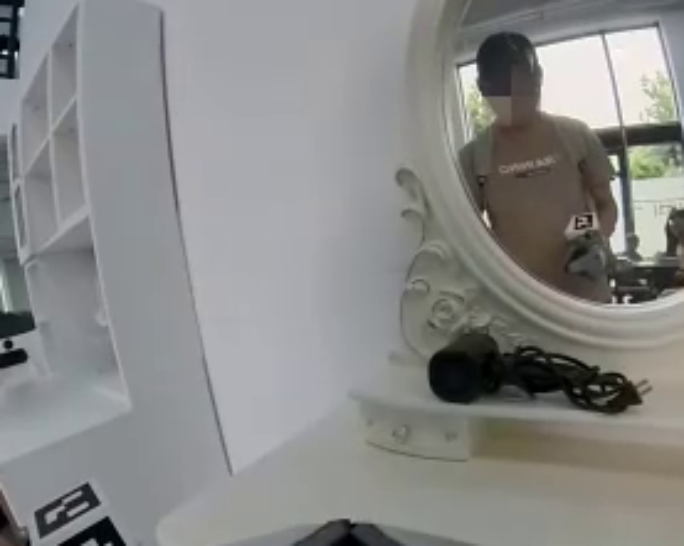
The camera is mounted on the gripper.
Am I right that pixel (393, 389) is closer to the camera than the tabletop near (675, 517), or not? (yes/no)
no

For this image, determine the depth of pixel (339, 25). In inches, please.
Estimated at 25.3 in.

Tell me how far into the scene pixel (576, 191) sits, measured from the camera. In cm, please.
It's 45.7 cm away.

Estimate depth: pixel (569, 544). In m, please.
Depth: 0.258 m.

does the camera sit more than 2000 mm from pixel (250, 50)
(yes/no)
no

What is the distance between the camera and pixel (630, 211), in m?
0.421 m.

